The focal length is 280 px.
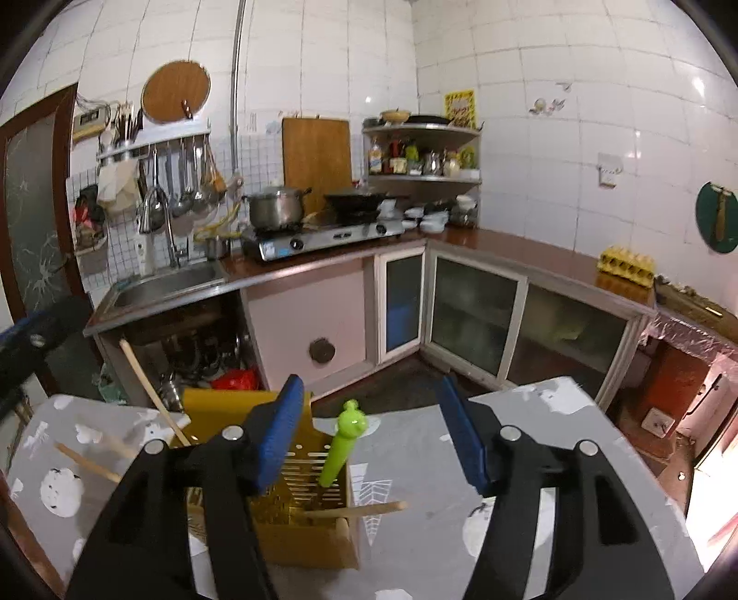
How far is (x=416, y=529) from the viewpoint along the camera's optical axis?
0.217 meters

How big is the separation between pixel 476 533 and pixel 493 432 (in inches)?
9.56

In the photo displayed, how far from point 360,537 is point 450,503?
10.2 centimetres

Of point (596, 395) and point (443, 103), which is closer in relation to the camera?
point (596, 395)

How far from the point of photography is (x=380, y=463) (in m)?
0.296

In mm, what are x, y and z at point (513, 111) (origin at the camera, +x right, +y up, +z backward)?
(853, 1136, -1247)

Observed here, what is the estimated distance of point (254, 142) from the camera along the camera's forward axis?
1235 millimetres

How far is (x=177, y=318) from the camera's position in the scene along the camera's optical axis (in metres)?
0.857

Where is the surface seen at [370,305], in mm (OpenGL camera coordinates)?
(1, -12, -1363)

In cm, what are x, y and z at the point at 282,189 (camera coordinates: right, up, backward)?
(-36.0, 46.9, -107.5)

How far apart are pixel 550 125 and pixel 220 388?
2.142 metres

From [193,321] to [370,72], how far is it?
1.823 m

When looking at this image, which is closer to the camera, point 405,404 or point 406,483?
point 406,483

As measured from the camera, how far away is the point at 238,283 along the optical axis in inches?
35.14

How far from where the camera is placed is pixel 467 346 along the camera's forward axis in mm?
1416

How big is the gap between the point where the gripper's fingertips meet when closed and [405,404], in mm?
1308

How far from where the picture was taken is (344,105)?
1452 millimetres

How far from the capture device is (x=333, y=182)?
157.3 centimetres

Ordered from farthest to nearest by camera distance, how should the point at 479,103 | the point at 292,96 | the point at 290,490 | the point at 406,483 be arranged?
the point at 479,103 > the point at 292,96 > the point at 406,483 > the point at 290,490

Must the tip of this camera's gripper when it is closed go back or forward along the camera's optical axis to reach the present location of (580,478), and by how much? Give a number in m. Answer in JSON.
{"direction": "back", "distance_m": 0.081}

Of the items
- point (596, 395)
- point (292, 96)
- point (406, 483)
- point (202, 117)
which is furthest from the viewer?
point (292, 96)

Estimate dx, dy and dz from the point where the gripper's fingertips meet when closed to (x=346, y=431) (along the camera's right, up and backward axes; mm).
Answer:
(-16, -44, -37)

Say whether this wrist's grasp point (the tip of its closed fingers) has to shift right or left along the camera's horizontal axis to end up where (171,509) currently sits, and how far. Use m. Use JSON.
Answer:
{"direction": "left", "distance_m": 0.052}

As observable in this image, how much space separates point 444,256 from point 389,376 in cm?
71.0

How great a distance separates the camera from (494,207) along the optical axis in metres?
1.606

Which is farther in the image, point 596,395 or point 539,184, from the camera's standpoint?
point 539,184

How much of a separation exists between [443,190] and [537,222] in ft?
2.336
